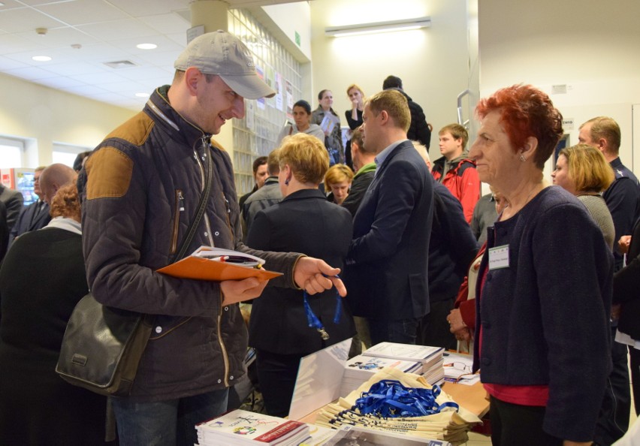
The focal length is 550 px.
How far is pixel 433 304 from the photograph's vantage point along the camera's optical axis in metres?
3.17

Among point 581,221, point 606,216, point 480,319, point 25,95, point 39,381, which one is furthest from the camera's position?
point 25,95

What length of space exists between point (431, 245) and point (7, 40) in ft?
21.1

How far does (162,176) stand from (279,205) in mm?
1092

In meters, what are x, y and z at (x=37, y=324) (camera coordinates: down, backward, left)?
(0.38, -2.05, 1.05)

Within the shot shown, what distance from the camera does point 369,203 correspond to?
2.77 m

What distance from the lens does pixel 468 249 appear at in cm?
312

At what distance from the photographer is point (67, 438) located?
2.09 metres

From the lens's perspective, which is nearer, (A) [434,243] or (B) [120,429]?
(B) [120,429]

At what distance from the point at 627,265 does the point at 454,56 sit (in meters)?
7.31

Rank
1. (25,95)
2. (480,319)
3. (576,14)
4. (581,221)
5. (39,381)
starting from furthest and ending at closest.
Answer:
1. (25,95)
2. (576,14)
3. (39,381)
4. (480,319)
5. (581,221)

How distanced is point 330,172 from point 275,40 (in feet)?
14.8

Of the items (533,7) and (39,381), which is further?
(533,7)

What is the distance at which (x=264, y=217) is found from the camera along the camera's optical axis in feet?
8.08

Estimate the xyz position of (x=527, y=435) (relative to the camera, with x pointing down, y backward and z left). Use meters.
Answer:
(0.55, -1.41, -0.53)

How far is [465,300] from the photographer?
2.42 m

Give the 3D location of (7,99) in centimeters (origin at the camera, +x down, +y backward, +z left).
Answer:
(-201, -895, 510)

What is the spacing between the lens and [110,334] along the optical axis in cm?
139

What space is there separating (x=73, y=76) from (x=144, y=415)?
9.00 m

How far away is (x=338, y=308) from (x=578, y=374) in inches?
51.8

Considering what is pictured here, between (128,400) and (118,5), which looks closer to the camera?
(128,400)

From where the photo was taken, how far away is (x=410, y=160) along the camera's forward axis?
8.77ft

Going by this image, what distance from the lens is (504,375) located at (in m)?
1.43
